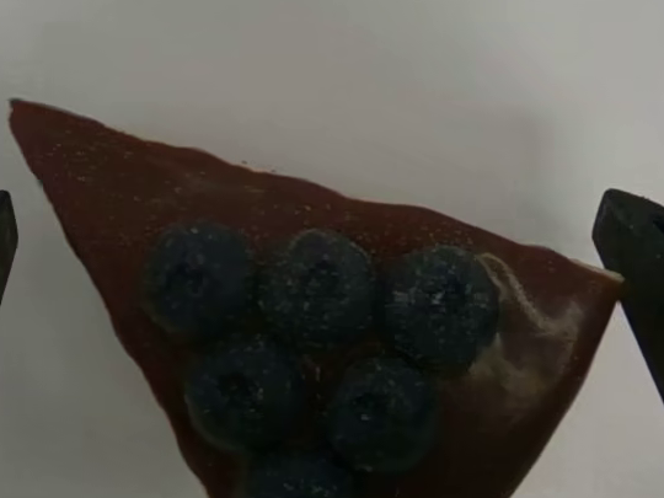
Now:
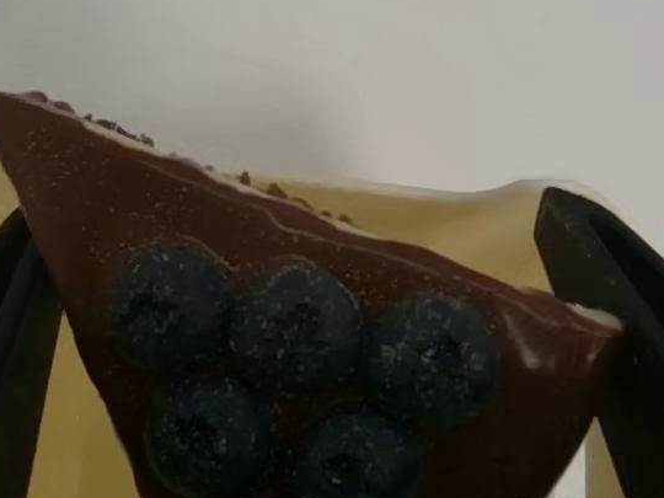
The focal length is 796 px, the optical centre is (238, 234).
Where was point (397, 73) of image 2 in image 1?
out of view
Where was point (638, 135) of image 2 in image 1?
out of view
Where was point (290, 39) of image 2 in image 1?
out of view
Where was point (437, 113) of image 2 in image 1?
out of view
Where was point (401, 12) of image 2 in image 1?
out of view
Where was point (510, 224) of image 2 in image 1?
out of view
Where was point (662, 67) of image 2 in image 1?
out of view
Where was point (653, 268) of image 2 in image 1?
on the gripper
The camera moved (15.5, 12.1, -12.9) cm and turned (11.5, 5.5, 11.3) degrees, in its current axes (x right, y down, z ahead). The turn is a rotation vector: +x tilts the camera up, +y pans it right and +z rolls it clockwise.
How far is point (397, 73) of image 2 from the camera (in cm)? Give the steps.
In image 1: out of view, so can't triangulate
Depth by eye ≈ 28.3 cm
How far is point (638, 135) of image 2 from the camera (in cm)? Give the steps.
In image 1: out of view, so can't triangulate
Depth by eye ≈ 27.7 cm
